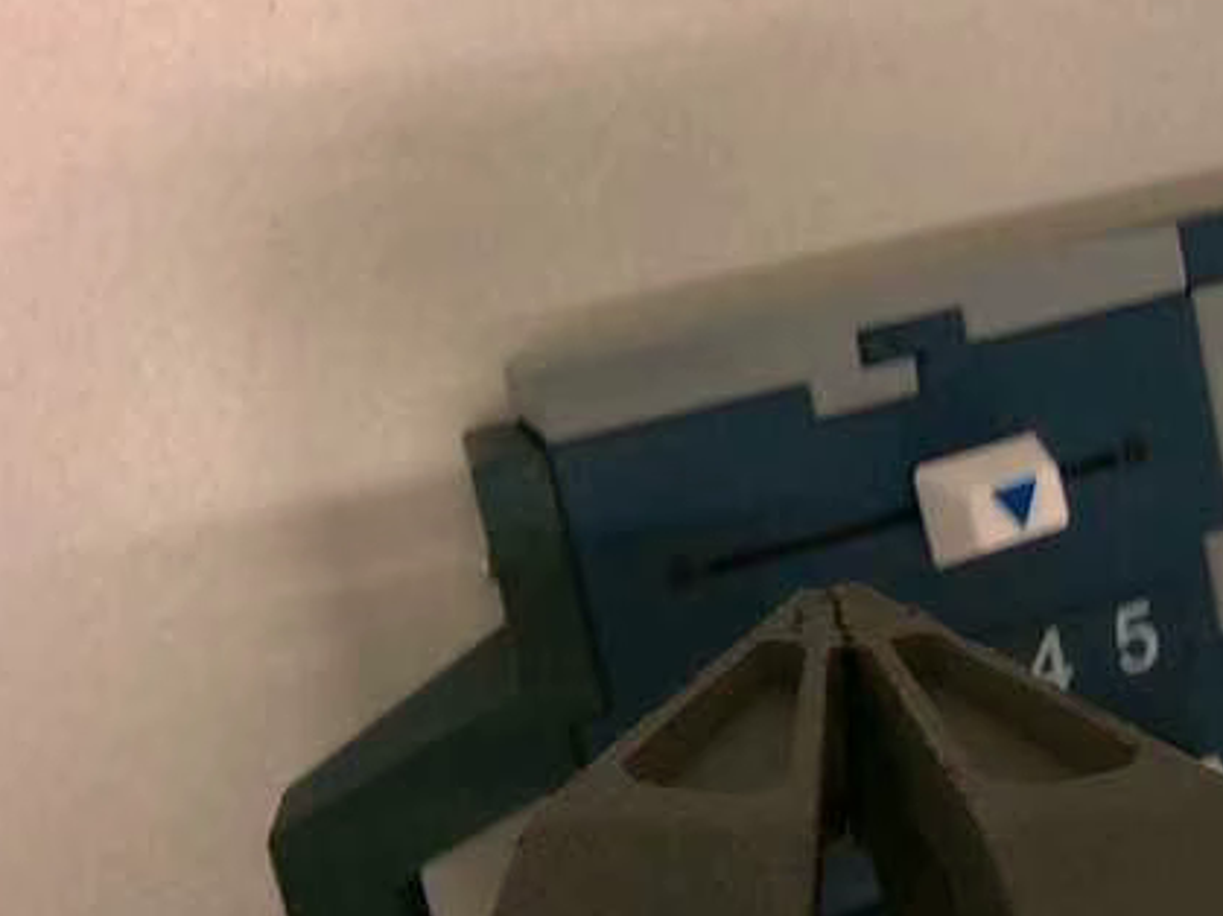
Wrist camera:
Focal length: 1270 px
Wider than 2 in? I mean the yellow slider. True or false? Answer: No yellow slider in view, so I can't say.
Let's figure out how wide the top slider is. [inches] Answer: The top slider: about 0.8 in.
